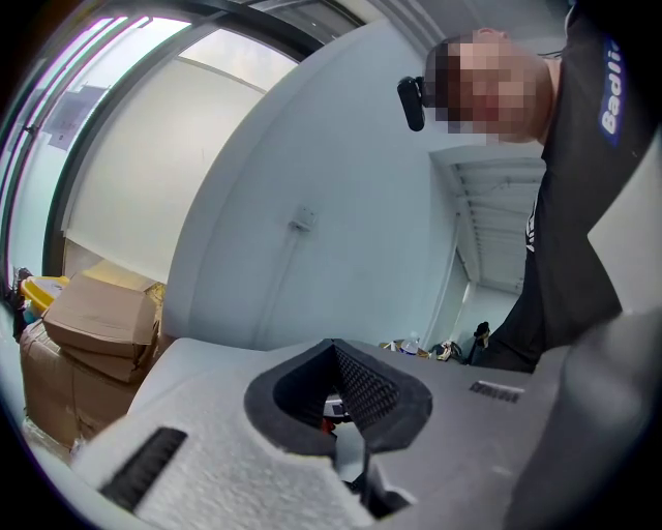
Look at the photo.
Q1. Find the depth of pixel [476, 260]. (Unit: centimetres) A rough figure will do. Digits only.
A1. 268

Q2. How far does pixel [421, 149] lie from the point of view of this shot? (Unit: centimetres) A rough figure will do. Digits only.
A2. 101

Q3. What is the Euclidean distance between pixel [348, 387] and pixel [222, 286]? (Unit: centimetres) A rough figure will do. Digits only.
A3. 52

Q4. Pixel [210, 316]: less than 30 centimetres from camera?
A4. no

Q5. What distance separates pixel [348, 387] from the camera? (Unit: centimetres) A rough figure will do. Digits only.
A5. 8

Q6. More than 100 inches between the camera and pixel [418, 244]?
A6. no

